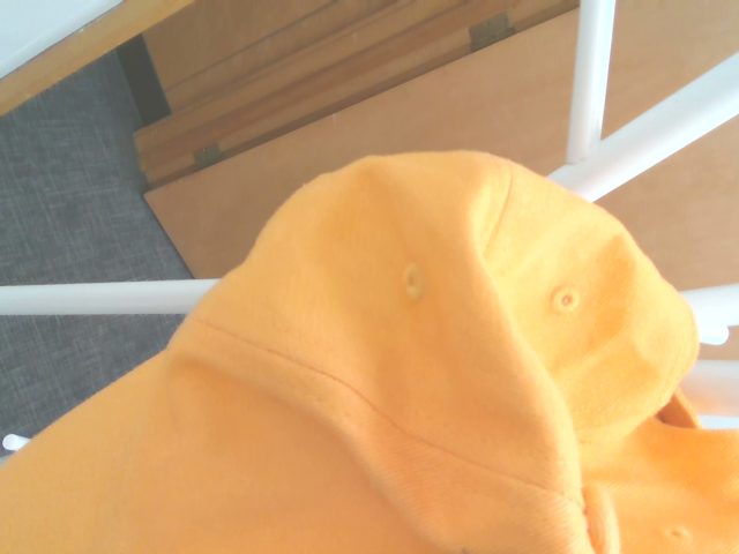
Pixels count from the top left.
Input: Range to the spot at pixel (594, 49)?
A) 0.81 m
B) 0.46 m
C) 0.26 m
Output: C
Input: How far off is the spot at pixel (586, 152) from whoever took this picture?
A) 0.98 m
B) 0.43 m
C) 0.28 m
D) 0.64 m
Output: C
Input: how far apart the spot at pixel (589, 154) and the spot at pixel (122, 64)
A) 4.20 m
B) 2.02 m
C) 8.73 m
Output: B
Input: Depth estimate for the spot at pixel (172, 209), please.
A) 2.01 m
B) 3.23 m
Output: A
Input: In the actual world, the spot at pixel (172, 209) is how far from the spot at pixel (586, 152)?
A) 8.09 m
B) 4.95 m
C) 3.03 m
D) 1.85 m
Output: D
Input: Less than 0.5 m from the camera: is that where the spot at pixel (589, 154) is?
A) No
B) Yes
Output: B
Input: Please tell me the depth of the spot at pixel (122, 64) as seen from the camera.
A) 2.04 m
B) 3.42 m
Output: A
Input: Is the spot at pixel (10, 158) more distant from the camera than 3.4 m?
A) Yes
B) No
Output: B
